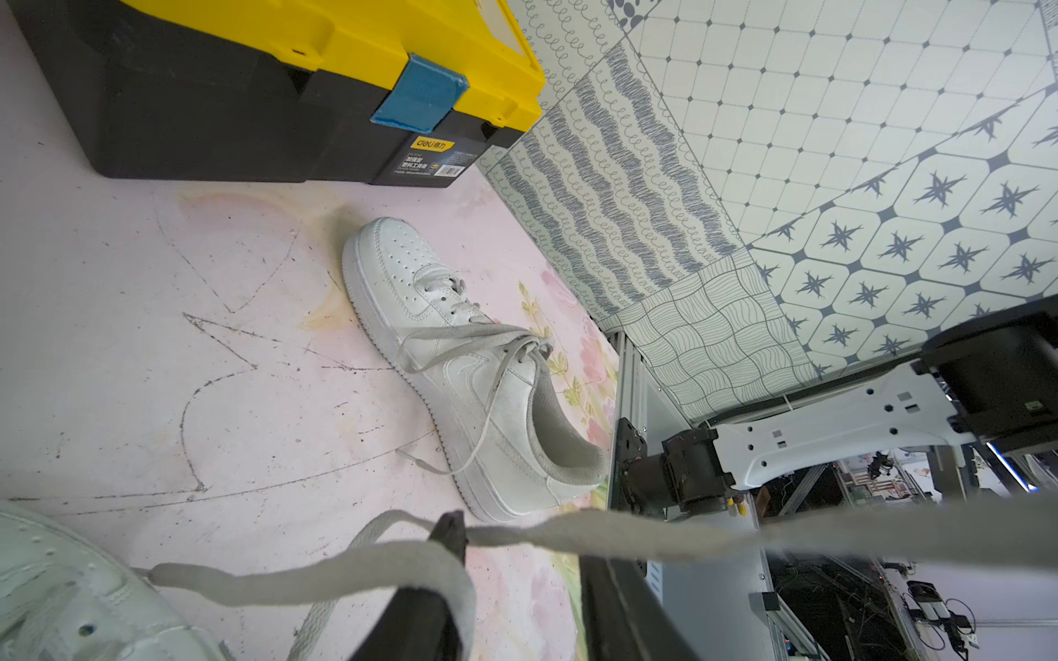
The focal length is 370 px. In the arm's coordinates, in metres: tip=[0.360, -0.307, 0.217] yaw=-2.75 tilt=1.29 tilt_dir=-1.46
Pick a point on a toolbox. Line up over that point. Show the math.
Toolbox: pixel (218, 90)
Spot straight below the gripper: (522, 531)
Gap right in the picture ≈ -0.141 m
Gap up in the picture ≈ 0.201 m
Picture right, in the arm's axes = (cos(yaw), sin(yaw)) = (cos(-2.75), sin(-2.75)) = (-0.924, -0.382)
Picture up, in the arm's axes = (-sin(yaw), cos(yaw)) = (0.382, -0.924)
Move = gap right × picture right + gap up × picture up = -0.141 × (-0.924, -0.382) + 0.201 × (0.382, -0.924) = (0.207, -0.132) m
Target = tip + move = (0.360, -0.307) + (0.207, -0.132) = (0.567, -0.439) m
Length of the move = √(0.207² + (-0.132)²) = 0.246 m
Lined up before the move (within 0.02 m)? 0.246 ≥ 0.02, so no
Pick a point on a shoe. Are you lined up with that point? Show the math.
Shoe: pixel (523, 462)
Spot straight below the gripper: (522, 531)
Gap right in the picture ≈ 0.122 m
Gap up in the picture ≈ 0.085 m
Picture right, in the arm's axes = (cos(yaw), sin(yaw)) = (cos(-2.75), sin(-2.75)) = (-0.924, -0.382)
Picture up, in the arm's axes = (-sin(yaw), cos(yaw)) = (0.382, -0.924)
Move = gap right × picture right + gap up × picture up = 0.122 × (-0.924, -0.382) + 0.085 × (0.382, -0.924) = (-0.080, -0.125) m
Target = tip + move = (0.360, -0.307) + (-0.080, -0.125) = (0.280, -0.432) m
Length of the move = √((-0.080)² + (-0.125)²) = 0.148 m
Lined up (within 0.02 m)? 0.148 ≥ 0.02, so no
